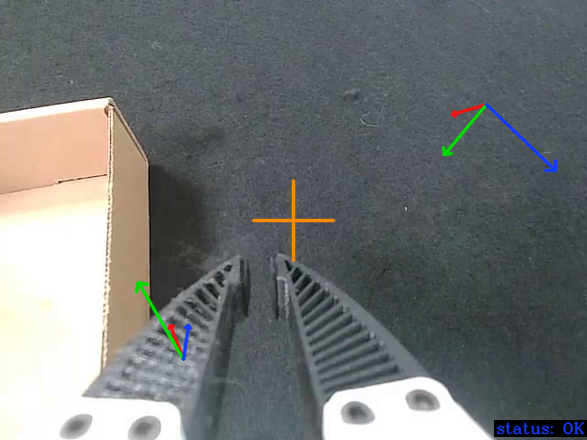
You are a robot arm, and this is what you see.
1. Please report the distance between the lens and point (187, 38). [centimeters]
28.7 cm
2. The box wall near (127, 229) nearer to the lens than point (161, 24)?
yes
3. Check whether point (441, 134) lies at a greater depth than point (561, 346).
yes
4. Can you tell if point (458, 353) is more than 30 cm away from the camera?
no
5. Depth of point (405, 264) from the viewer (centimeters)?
19.9 cm
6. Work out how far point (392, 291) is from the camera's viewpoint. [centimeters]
19.4 cm
